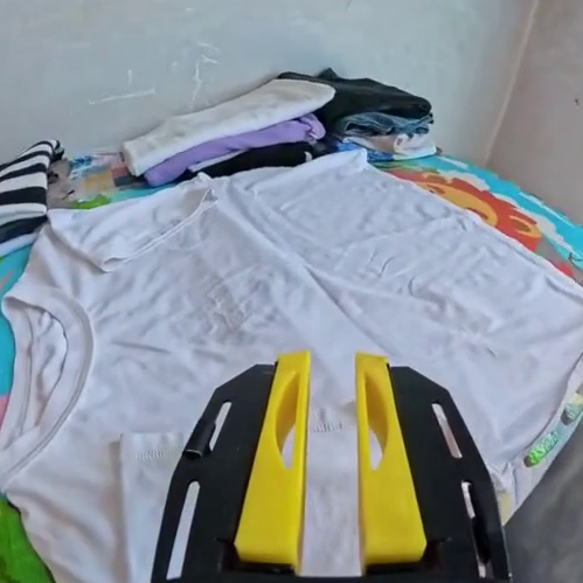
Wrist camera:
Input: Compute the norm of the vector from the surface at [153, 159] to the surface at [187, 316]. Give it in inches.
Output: Just about 15.7 inches.
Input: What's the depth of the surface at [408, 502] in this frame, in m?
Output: 0.059 metres from the camera.
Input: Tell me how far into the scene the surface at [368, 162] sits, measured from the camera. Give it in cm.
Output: The camera is 77.7 centimetres from the surface at [368, 162].
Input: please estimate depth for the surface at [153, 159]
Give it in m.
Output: It's about 0.569 metres away.
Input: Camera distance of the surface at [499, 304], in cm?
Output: The surface at [499, 304] sits about 34.8 centimetres away.
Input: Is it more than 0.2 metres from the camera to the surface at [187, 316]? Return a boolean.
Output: True
